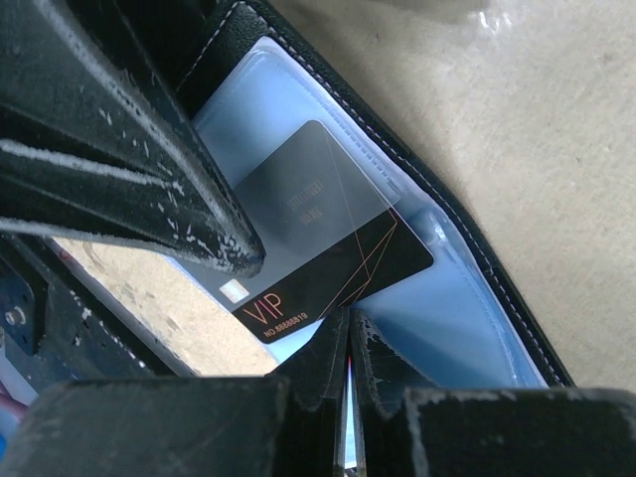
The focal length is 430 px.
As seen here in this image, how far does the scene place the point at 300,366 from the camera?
89 millimetres

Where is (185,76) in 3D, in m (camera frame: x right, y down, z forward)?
(-0.036, -0.045, 0.122)

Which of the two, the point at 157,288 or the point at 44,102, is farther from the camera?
the point at 157,288

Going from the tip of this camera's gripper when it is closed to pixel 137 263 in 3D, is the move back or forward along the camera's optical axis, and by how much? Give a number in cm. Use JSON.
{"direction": "forward", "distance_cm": 8.6}

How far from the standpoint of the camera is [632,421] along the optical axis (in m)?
0.03

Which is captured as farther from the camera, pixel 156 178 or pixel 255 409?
pixel 156 178

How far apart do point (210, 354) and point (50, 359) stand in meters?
0.17

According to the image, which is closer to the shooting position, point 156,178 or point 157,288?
point 156,178

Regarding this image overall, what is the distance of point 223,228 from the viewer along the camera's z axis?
11.6 centimetres

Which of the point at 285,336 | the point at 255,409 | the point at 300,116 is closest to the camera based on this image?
the point at 255,409

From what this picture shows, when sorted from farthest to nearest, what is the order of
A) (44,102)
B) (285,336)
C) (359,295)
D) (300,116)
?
(285,336) → (359,295) → (300,116) → (44,102)

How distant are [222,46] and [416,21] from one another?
5.3 centimetres

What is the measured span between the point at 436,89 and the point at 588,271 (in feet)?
0.21

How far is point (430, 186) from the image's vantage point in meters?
0.12

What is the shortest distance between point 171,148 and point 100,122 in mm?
15

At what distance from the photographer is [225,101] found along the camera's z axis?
0.402 feet

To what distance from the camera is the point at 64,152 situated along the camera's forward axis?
0.10 metres

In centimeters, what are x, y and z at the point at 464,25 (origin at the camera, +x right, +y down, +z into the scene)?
(3.9, -5.6, 11.1)

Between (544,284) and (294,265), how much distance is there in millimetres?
77

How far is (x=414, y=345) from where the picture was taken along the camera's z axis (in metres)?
0.14

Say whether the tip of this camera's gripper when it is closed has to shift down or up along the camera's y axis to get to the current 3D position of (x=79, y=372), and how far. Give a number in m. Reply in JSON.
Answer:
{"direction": "down", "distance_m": 0.061}

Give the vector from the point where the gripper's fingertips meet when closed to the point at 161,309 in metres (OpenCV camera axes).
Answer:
(-0.093, 0.009, 0.085)

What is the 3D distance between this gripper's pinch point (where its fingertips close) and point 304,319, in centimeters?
1.8

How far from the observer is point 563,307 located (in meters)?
0.12

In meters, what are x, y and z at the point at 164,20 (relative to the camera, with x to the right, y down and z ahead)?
(-0.040, -0.057, 0.117)

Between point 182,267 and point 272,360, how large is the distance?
0.06 metres

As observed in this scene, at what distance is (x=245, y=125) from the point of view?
125mm
